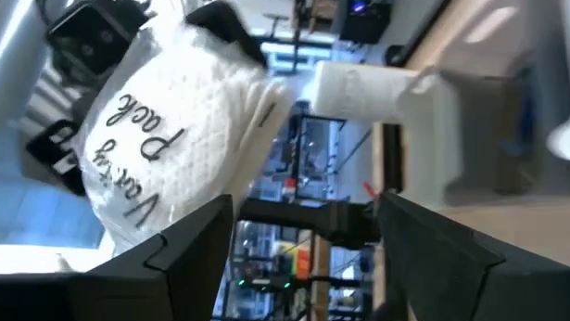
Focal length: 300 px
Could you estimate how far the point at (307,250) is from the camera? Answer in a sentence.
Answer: The camera sees the point at (307,250) at a depth of 1.694 metres.
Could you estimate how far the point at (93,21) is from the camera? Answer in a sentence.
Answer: The camera sees the point at (93,21) at a depth of 0.206 metres.
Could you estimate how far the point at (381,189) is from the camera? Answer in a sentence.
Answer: The camera sees the point at (381,189) at a depth of 0.721 metres.
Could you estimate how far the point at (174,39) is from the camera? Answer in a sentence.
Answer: The camera sees the point at (174,39) at a depth of 0.178 metres.
